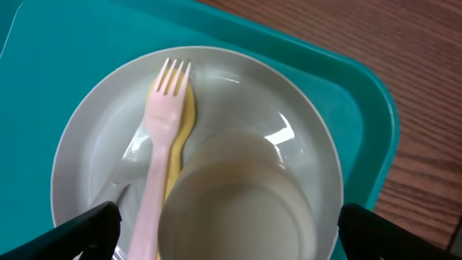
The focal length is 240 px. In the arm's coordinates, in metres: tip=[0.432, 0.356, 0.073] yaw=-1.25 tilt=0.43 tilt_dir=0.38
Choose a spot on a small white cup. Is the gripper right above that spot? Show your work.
Small white cup: pixel (242, 183)
Where the gripper would land: (228, 215)
Offset right in the picture ≈ 0.005 m
Offset up in the picture ≈ 0.016 m
Picture right, in the arm's axes = (cos(yaw), sin(yaw)) = (cos(-1.25), sin(-1.25)) = (0.315, -0.949)
Picture up, in the arm's axes = (-sin(yaw), cos(yaw)) = (0.949, 0.315)
Move = offset right × picture right + offset up × picture up = 0.005 × (0.315, -0.949) + 0.016 × (0.949, 0.315) = (0.017, 0.000) m
Target = tip + move = (0.432, 0.356) + (0.017, 0.000) = (0.449, 0.356) m
Distance to move = √(0.017² + 0.000²) = 0.017 m
Lined up (within 0.02 m)? 0.017 < 0.02, so yes
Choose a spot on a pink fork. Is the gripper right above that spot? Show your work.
Pink fork: pixel (162, 137)
Where the gripper would land: (228, 215)
Offset right in the picture ≈ -0.044 m
Offset up in the picture ≈ 0.029 m
Picture right, in the arm's axes = (cos(yaw), sin(yaw)) = (cos(-1.25), sin(-1.25)) = (0.315, -0.949)
Picture up, in the arm's axes = (-sin(yaw), cos(yaw)) = (0.949, 0.315)
Move = offset right × picture right + offset up × picture up = -0.044 × (0.315, -0.949) + 0.029 × (0.949, 0.315) = (0.014, 0.051) m
Target = tip + move = (0.432, 0.356) + (0.014, 0.051) = (0.446, 0.407) m
Distance to move = √(0.014² + 0.051²) = 0.053 m
Lined up (within 0.02 m)? 0.053 ≥ 0.02, so no
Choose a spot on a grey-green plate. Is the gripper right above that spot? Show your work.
Grey-green plate: pixel (97, 130)
Where the gripper would land: (228, 215)
Offset right in the picture ≈ -0.093 m
Offset up in the picture ≈ 0.033 m
Picture right, in the arm's axes = (cos(yaw), sin(yaw)) = (cos(-1.25), sin(-1.25)) = (0.315, -0.949)
Picture up, in the arm's axes = (-sin(yaw), cos(yaw)) = (0.949, 0.315)
Move = offset right × picture right + offset up × picture up = -0.093 × (0.315, -0.949) + 0.033 × (0.949, 0.315) = (0.002, 0.099) m
Target = tip + move = (0.432, 0.356) + (0.002, 0.099) = (0.434, 0.455) m
Distance to move = √(0.002² + 0.099²) = 0.099 m
Lined up (within 0.02 m)? 0.099 ≥ 0.02, so no
